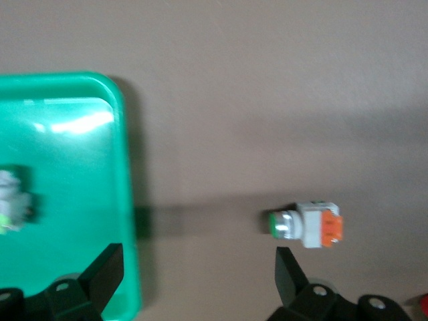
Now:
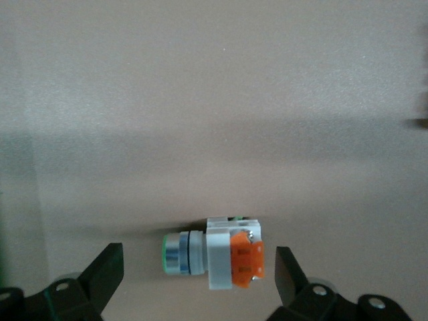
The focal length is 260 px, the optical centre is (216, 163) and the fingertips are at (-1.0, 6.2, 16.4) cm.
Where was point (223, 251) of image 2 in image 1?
[316, 222]
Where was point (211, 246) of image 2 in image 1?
[308, 219]
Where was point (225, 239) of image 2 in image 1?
[317, 214]
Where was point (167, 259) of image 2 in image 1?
[276, 228]
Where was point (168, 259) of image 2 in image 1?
[276, 229]
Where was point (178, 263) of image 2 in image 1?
[284, 231]
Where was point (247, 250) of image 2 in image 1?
[331, 221]
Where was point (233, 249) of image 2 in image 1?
[323, 220]
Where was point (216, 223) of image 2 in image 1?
[305, 204]
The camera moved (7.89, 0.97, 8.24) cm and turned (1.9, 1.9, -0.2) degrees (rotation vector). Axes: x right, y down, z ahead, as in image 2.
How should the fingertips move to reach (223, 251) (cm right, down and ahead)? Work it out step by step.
In image 1: (316, 222)
Lens distortion: small
Without the rotation = (316, 222) rotated by (-1.9, -1.9, 0.2) degrees = (307, 231)
Shift in x = 307 - 223 = 84 px
Pixels from centre = 307 - 216 = 91 px
Depth = (focal length * move right - pixels from centre * move ahead) / shift = (260 * 7.89 - 91 * 8.24) / 84 = (2051.4 - 749.84) / 84 = 1301.56 / 84 = 15.5 cm
Right of the camera = (x - centre x) * depth / focal length = (223 - 216) * 15.5 / 260 = 0.4 cm
Down from the camera = (y - centre y) * depth / focal length = (251 - 163) * 15.5 / 260 = 5.2 cm
Offset = (right, down, depth) - fingertips = (0.4, 5.2, 15.5) - (-1.0, 6.2, 16.4) = (1.4, -1.0, -0.9) cm
If I closed now, would that point be between the fingertips? yes
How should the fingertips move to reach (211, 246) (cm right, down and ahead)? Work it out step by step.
In image 1: (308, 219)
Lens distortion: small
Without the rotation = (308, 219) rotated by (-1.9, -1.9, 0.2) degrees = (299, 228)
Shift in x = 299 - 211 = 88 px
Pixels from centre = 299 - 216 = 83 px
Depth = (focal length * move right - pixels from centre * move ahead) / shift = (260 * 7.89 - 83 * 8.24) / 88 = (2051.4 - 683.92) / 88 = 1367.48 / 88 = 15.5 cm
Right of the camera = (x - centre x) * depth / focal length = (211 - 216) * 15.5 / 260 = -0.3 cm
Down from the camera = (y - centre y) * depth / focal length = (246 - 163) * 15.5 / 260 = 4.9 cm
Offset = (right, down, depth) - fingertips = (-0.3, 4.9, 15.5) - (-1.0, 6.2, 16.4) = (0.7, -1.3, -0.9) cm
If I closed now, would that point be between the fingertips? maybe
